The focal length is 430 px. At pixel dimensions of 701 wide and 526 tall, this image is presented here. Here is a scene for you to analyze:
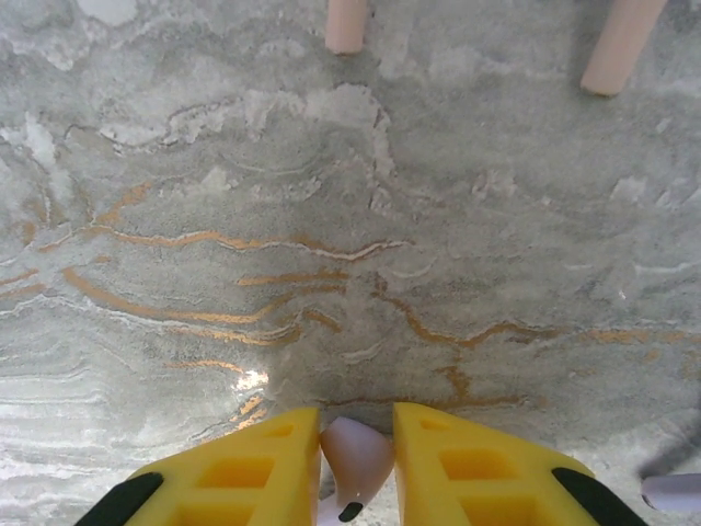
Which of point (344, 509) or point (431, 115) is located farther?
point (344, 509)

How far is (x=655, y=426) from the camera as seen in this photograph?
0.284ft

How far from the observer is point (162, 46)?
0.074m

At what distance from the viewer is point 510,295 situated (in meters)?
0.081

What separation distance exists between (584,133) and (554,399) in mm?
53

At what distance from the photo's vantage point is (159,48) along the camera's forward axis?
0.244 ft

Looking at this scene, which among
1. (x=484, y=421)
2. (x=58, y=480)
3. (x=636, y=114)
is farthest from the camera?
(x=58, y=480)

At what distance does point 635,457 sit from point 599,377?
0.85 inches

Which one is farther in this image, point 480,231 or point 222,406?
point 222,406

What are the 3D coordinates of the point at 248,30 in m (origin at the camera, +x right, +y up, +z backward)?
(-0.018, 0.039, -0.072)

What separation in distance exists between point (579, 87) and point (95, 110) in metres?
0.086

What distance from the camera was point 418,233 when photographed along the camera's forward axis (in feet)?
0.261

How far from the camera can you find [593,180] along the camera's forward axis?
0.073 m

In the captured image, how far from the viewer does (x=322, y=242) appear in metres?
0.083

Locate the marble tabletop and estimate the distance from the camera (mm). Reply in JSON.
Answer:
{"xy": [330, 219], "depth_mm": 81}

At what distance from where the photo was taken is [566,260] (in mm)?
78

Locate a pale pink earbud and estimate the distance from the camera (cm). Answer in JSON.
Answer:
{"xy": [356, 455], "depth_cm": 8.8}

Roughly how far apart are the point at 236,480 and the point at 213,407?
0.097ft

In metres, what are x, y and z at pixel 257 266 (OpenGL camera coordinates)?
(-0.019, -0.001, -0.086)
